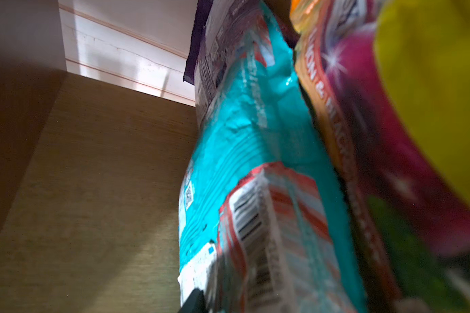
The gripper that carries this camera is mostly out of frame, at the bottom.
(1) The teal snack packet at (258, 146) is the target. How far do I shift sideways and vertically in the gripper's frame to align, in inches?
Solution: right 0.1 / up 2.4
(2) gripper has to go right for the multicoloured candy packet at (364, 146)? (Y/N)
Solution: Y
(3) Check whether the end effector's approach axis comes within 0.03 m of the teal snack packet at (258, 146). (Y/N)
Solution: N
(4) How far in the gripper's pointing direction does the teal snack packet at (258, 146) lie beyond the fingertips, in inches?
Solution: 0.3
